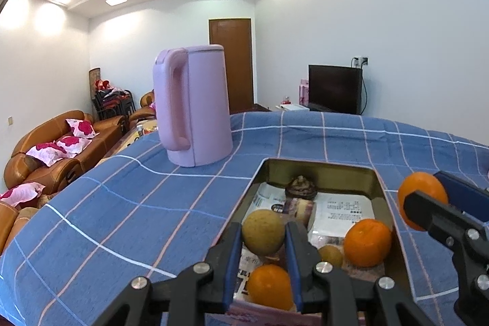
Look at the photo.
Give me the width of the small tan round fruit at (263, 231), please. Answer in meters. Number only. 0.023
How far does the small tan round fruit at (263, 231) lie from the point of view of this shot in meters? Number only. 0.108
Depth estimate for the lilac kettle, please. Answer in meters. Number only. 0.293
